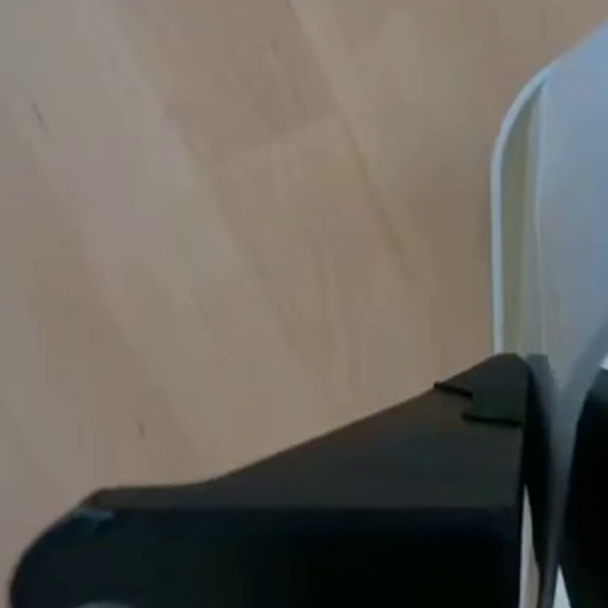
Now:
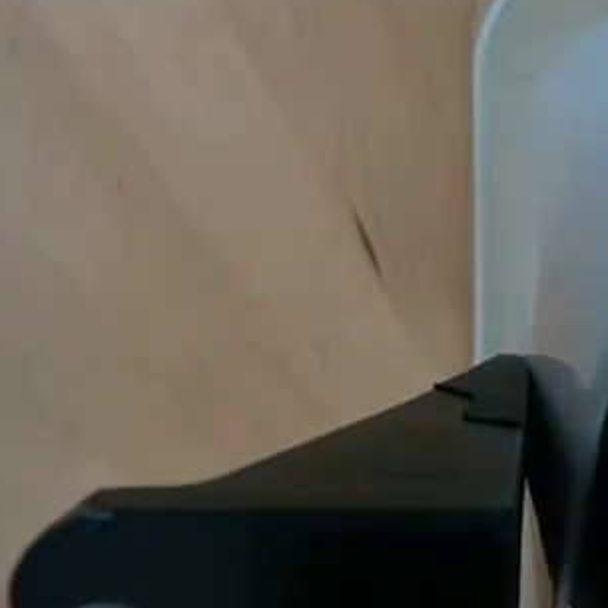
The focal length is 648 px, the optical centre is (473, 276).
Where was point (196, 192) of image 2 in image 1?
[217, 445]
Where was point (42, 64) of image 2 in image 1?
[95, 327]
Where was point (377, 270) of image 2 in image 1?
hidden
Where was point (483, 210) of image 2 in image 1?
hidden
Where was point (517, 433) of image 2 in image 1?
on the gripper
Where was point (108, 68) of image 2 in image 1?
[152, 331]
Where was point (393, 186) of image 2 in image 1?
hidden
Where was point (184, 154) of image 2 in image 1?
[210, 409]
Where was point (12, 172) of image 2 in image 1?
[49, 423]
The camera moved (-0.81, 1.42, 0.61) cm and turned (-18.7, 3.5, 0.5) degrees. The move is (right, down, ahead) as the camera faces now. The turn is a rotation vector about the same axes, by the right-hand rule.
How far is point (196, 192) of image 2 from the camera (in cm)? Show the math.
In image 1: (217, 445)
Lens distortion: small
With the camera's turn undone = (217, 445) rotated by (18.7, -3.5, -0.5) degrees = (179, 234)
Disparity in y = 234 - 192 = 42 px
Pixels from centre = 234 - 276 = -42 px
Depth = (focal length * move down - pixels from centre * move ahead) / disparity = (648 * 1.42 - (-42) * 0.61) / 42 = (920.16 - (-25.62)) / 42 = 945.78 / 42 = 22.5 cm
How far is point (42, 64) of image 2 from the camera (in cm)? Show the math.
In image 1: (95, 327)
Lens distortion: too large to triangulate
Depth ≈ 19.1 cm
